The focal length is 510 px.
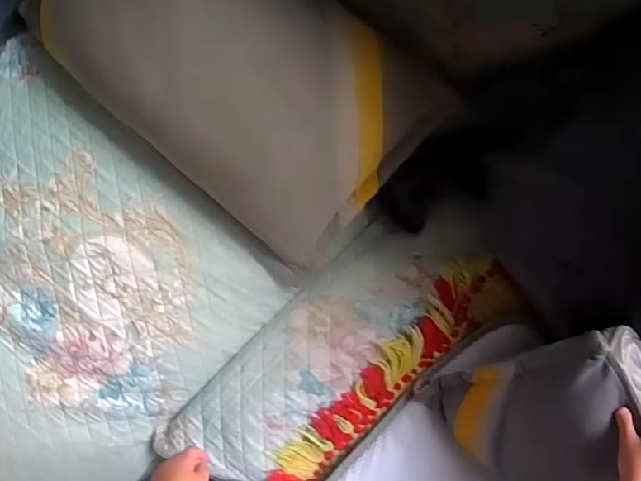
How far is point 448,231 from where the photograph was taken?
0.744 m

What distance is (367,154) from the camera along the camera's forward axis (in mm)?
628

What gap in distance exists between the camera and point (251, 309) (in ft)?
2.406

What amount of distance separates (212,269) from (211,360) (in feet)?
0.470

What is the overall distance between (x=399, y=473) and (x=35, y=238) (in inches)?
25.64

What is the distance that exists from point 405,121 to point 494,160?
0.417 ft

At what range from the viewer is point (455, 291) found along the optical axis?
29.18 inches

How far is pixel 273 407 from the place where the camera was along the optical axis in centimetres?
73.0

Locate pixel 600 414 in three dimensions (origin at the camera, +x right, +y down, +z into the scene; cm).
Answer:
(33.3, 20.5, 51.2)

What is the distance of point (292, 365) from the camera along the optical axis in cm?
74.1

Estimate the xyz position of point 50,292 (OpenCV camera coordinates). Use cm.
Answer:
(-41.1, 7.9, 69.8)

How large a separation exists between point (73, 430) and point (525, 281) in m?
0.739

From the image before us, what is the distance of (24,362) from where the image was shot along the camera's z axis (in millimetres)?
709

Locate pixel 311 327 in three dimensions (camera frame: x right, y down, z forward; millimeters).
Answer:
(-13, 128, 744)

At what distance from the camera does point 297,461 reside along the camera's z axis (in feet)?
2.386

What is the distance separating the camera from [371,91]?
590 mm

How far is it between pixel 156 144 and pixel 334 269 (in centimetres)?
31.3

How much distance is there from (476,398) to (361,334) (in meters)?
0.195
